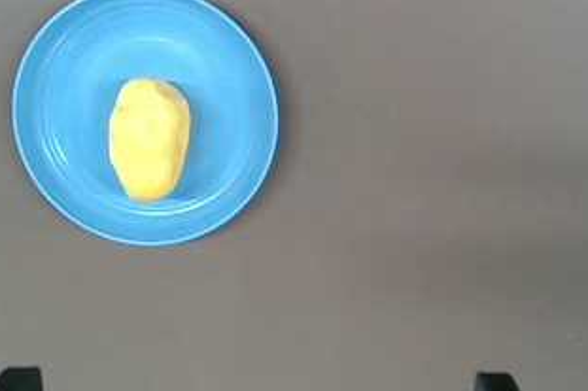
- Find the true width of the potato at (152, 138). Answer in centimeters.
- roughly 5.7 cm
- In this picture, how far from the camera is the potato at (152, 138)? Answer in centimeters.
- roughly 51.9 cm
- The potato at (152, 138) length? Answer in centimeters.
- roughly 8.8 cm
